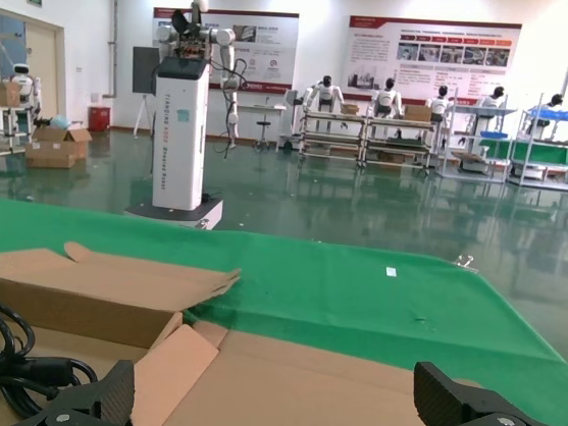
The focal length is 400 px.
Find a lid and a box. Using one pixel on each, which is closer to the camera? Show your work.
Lid: pixel (143, 283), depth ≈ 58.7 cm
Box: pixel (54, 149), depth ≈ 476.1 cm
Comparison: 58.7 < 476.1
Closer to the camera: lid
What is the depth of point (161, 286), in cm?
58.1
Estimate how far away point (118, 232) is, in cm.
79.9
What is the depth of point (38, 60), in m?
5.837
